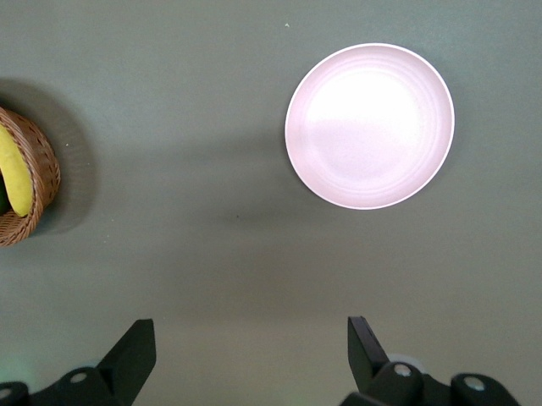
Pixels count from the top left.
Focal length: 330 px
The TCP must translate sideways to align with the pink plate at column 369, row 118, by 133 millimeters to the right.
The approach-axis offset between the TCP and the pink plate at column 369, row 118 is 257 millimeters.
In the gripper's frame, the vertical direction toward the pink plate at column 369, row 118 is up.
